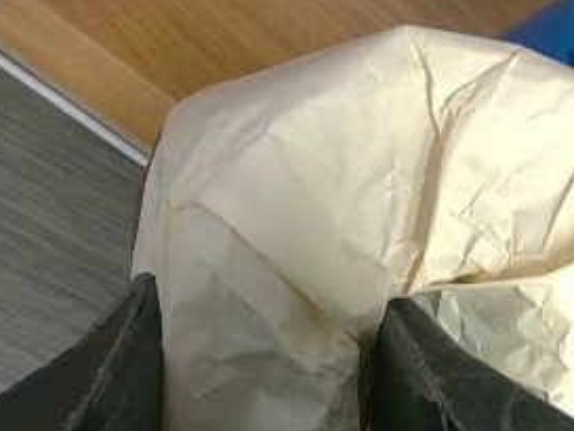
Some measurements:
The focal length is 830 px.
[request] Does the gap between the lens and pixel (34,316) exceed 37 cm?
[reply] No
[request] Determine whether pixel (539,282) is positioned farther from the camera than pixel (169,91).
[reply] No
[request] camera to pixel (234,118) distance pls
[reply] 12.1 cm
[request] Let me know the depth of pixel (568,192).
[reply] 12.7 cm
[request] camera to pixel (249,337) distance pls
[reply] 11.5 cm
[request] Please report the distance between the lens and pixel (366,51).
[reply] 12.3 cm
